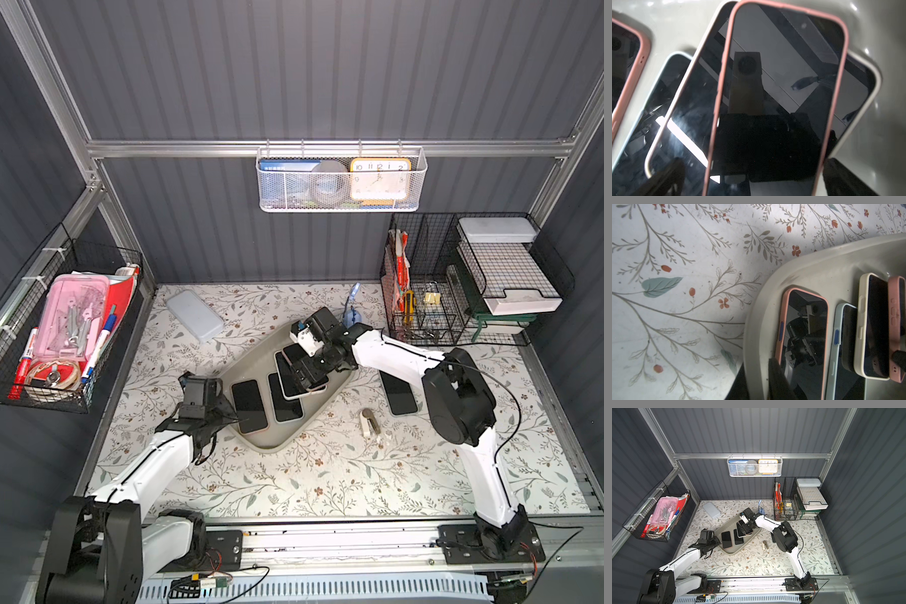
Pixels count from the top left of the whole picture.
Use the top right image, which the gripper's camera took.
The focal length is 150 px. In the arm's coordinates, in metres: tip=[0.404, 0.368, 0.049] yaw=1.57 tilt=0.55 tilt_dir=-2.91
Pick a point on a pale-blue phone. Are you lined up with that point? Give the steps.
Pale-blue phone: pixel (643, 123)
Where the gripper would land: (762, 151)
Error right in the picture ≈ -0.106 m
Error up in the picture ≈ 0.018 m
Picture right, in the arm's axes = (cos(yaw), sin(yaw)) = (cos(1.57), sin(1.57)) = (0.001, 1.000)
Picture up, in the arm's axes = (-sin(yaw), cos(yaw)) = (-1.000, 0.001)
Move = error right × picture right + error up × picture up = -0.106 × (0.001, 1.000) + 0.018 × (-1.000, 0.001) = (-0.018, -0.106) m
New position = tip + move = (0.404, 0.368) + (-0.018, -0.106) = (0.386, 0.262) m
Distance to move = √((-0.018)² + (-0.106)²) = 0.108 m
Lined up (within 0.02 m)? 0.108 ≥ 0.02, so no
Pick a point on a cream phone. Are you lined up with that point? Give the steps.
Cream phone: pixel (688, 112)
Where the gripper would land: (762, 151)
Error right in the picture ≈ -0.057 m
Error up in the picture ≈ 0.029 m
Picture right, in the arm's axes = (cos(yaw), sin(yaw)) = (cos(1.57), sin(1.57)) = (0.001, 1.000)
Picture up, in the arm's axes = (-sin(yaw), cos(yaw)) = (-1.000, 0.001)
Move = error right × picture right + error up × picture up = -0.057 × (0.001, 1.000) + 0.029 × (-1.000, 0.001) = (-0.029, -0.057) m
New position = tip + move = (0.404, 0.368) + (-0.029, -0.057) = (0.375, 0.311) m
Distance to move = √((-0.029)² + (-0.057)²) = 0.064 m
Lined up (within 0.02 m)? 0.064 ≥ 0.02, so no
